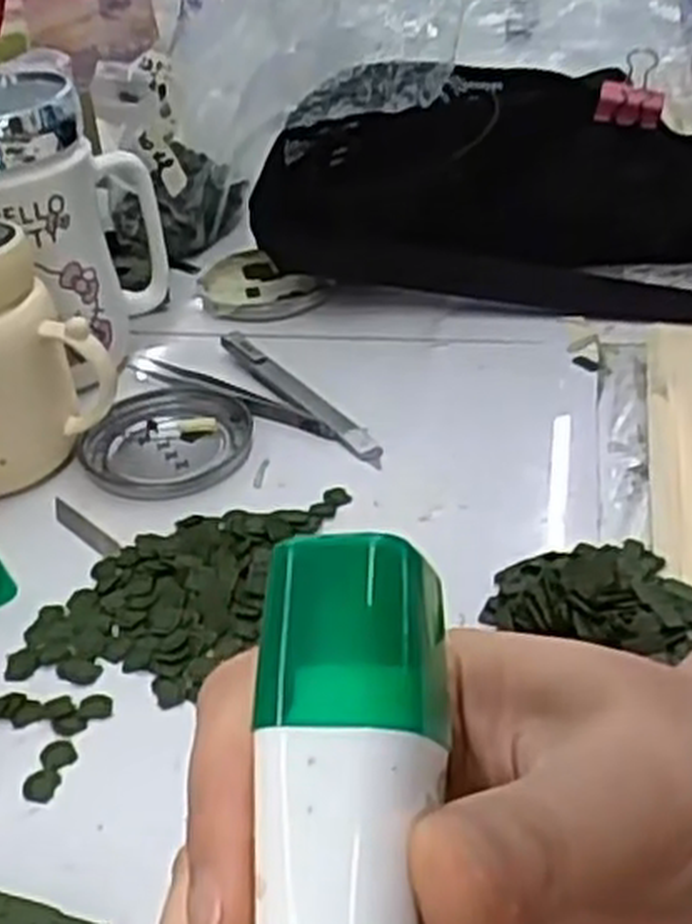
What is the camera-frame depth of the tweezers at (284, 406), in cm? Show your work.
Opposite edges: (133, 359), (382, 456)
Physical size parallel to the image plane: about 13.1 cm
Size in pixels = sqrt((382 - 133)^2 + (456 - 359)^2) = 267 px
Focal length: about 1080 px
Distance from the camera = focal length * physical size / size in pixels = 1080 * 13.1 / 267 = 53.0 cm
